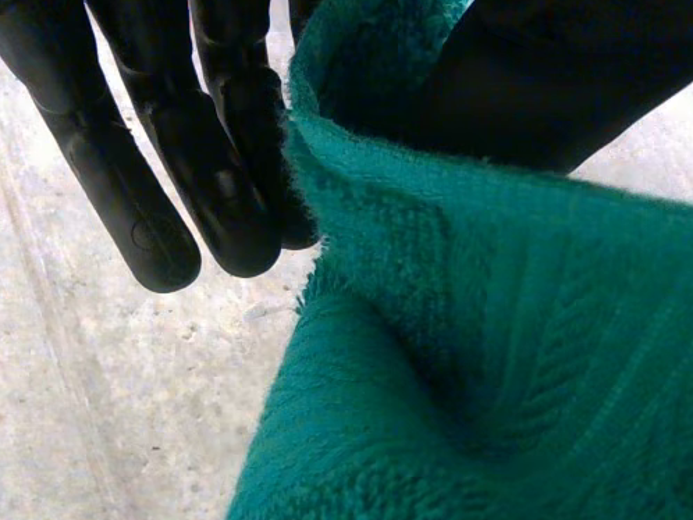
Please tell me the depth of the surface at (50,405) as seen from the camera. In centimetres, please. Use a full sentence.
The surface at (50,405) has a depth from the camera of 69.2 cm.
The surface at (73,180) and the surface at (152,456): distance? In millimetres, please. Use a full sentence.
The surface at (73,180) and the surface at (152,456) are 435 mm apart.
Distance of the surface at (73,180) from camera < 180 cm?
Yes.
